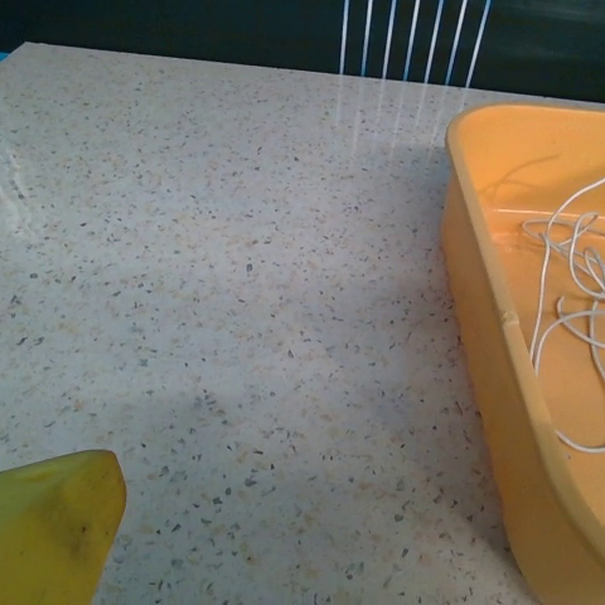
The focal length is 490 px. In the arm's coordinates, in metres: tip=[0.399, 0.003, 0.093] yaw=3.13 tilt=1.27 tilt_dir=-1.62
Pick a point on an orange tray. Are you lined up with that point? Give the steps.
Orange tray: pixel (484, 315)
Spot straight below the gripper: (333, 598)
Offset right in the image ≈ 0.044 m
Offset up in the image ≈ 0.075 m
Image right, in the arm's axes = (cos(yaw), sin(yaw)) = (cos(3.13), sin(3.13)) = (-1.000, 0.012)
Image up, in the arm's axes = (-sin(yaw), cos(yaw)) = (-0.012, -1.000)
Move = offset right × image right + offset up × image up = 0.044 × (-1.000, 0.012) + 0.075 × (-0.012, -1.000) = (-0.045, -0.074) m
New position = tip + move = (0.399, 0.003) + (-0.045, -0.074) = (0.354, -0.071) m
Distance to move = √((-0.045)² + (-0.074)²) = 0.087 m
Lined up (within 0.02 m)? 0.087 ≥ 0.02, so no
